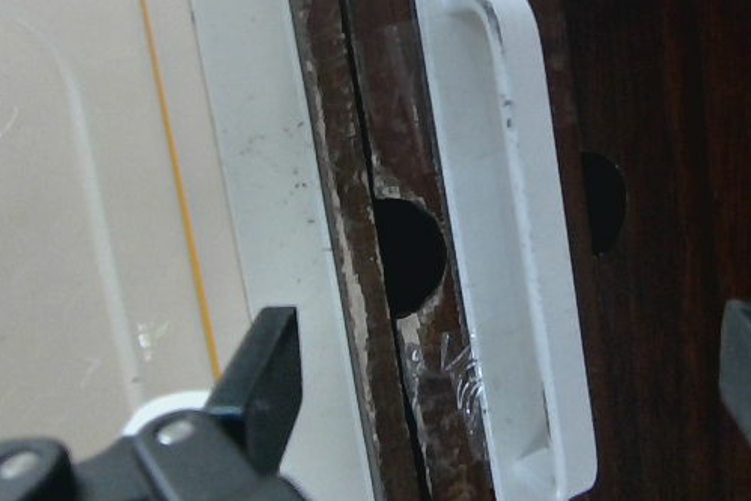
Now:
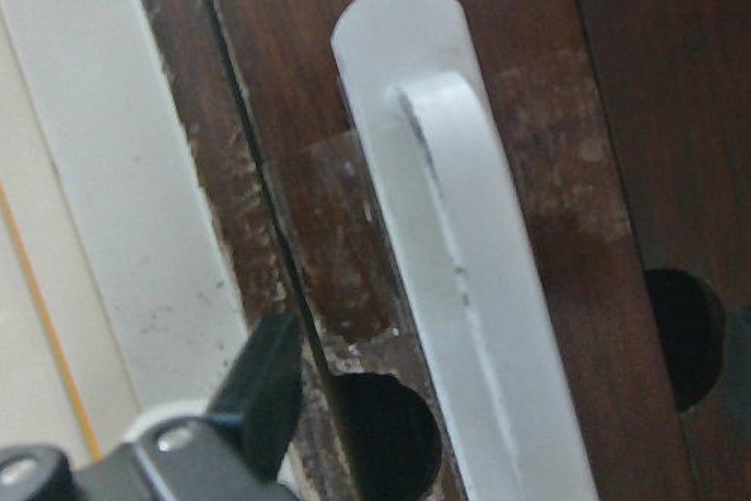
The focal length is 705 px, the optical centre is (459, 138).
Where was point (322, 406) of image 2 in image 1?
[370, 220]
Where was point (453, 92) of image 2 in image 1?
out of view
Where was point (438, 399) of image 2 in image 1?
[450, 221]
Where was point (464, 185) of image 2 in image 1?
[519, 47]
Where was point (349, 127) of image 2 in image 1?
[412, 17]
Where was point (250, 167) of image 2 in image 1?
[341, 35]
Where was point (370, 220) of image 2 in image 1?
[418, 86]
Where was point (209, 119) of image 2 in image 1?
out of view
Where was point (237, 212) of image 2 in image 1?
[329, 66]
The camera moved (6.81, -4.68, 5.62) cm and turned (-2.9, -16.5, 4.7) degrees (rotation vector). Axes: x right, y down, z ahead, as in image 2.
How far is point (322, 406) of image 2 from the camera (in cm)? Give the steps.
In image 1: (370, 220)
Lens distortion: small
Without the rotation = (370, 220) rotated by (2.9, 16.5, -4.7) degrees = (580, 183)
Parallax in x = 580 − 322 = 258 px
Pixels from centre = 580 − 459 = 121 px
Depth = (focal length × move right − pixels from centre × move ahead) ÷ parallax = (705 × 6.81 − 121 × 5.62) ÷ 258 = (4801.05 − 680.02) ÷ 258 = 4121.03 ÷ 258 = 16.0 cm
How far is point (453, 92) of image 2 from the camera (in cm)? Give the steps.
In image 1: out of view, so can't triangulate
Estimated depth ≈ 13.2 cm
